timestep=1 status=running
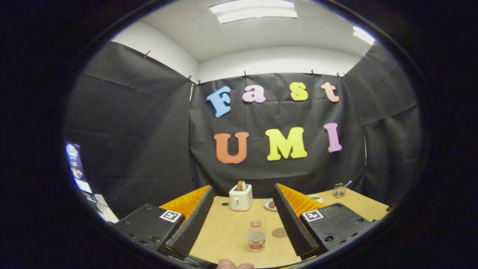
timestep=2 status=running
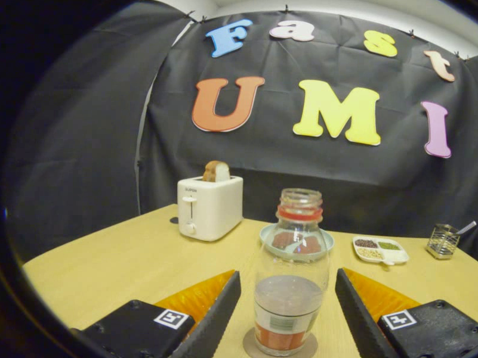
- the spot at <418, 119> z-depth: 54.5 cm.
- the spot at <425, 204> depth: 54.0 cm.
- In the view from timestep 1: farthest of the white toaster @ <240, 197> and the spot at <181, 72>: The spot at <181, 72>.
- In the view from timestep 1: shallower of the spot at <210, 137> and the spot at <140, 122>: The spot at <140, 122>.
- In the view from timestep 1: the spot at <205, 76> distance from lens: 194.2 cm.
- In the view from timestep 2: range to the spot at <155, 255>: 39.0 cm.
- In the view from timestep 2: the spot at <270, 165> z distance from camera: 71.9 cm.
